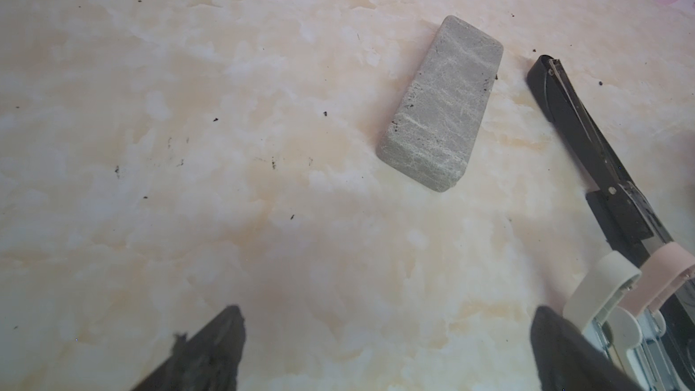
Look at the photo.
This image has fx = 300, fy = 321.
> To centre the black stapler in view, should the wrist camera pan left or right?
right
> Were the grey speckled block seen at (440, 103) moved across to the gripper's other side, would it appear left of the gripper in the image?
yes
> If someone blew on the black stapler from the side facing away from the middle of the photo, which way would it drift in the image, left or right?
left
